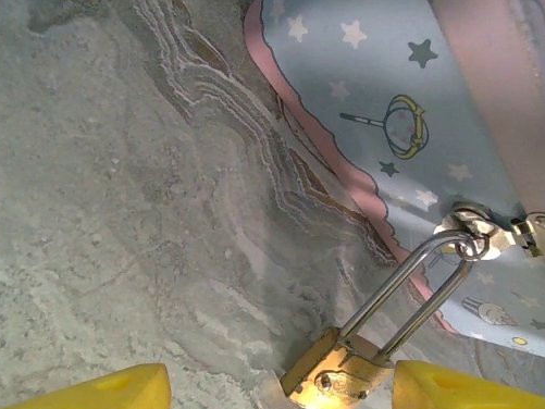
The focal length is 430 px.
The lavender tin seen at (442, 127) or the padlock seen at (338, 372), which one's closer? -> the lavender tin
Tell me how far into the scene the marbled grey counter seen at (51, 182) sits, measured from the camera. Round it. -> 10 cm
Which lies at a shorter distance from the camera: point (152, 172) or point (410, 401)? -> point (410, 401)
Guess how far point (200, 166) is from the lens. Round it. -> 12 cm
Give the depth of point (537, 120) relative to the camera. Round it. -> 9 cm
